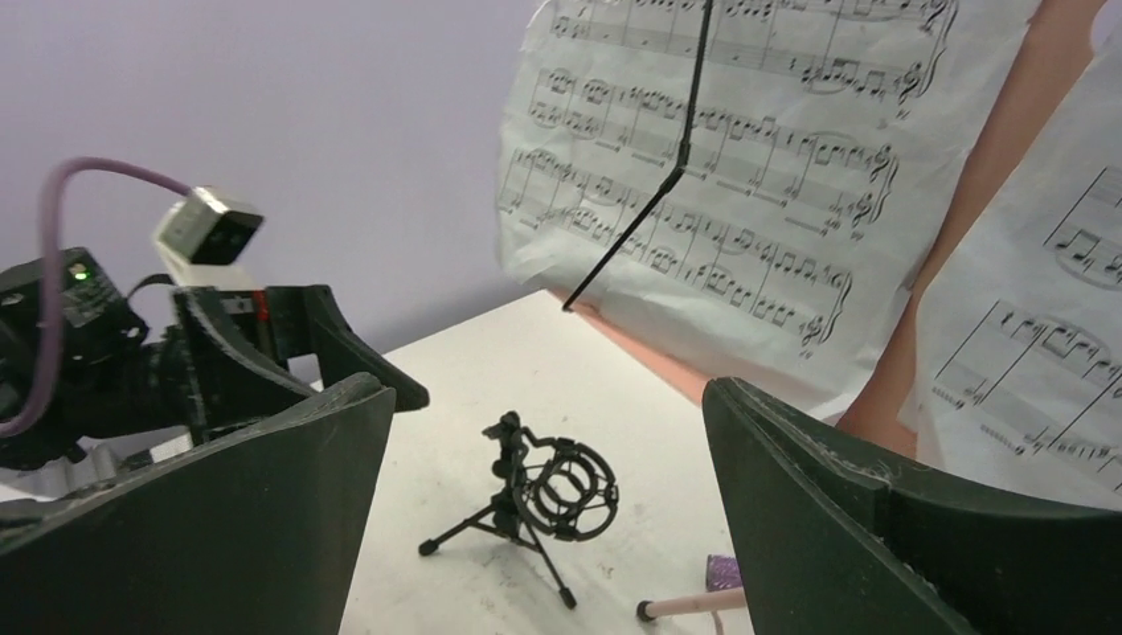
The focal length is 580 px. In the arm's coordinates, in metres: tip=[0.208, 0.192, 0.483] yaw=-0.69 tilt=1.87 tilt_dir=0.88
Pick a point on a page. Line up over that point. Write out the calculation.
Page: at (1018, 386)
Where the gripper would land: below the image
Error right in the image ≈ 0.130 m
Error up in the image ≈ 0.003 m
Image right, in the arm's axes = (cos(yaw), sin(yaw)) = (cos(-0.69), sin(-0.69)) = (0.771, -0.637)
Image up, in the arm's axes = (-sin(yaw), cos(yaw)) = (0.637, 0.771)
Move = error right * image right + error up * image up = 0.130 * (0.771, -0.637) + 0.003 * (0.637, 0.771) = (0.102, -0.080) m
Target = tip + move = (0.208, 0.192) + (0.102, -0.080) = (0.310, 0.112) m
Length of the move = sqrt(0.102^2 + (-0.080)^2) = 0.130 m
Lined up already (within 0.02 m)? 0.130 >= 0.02, so no
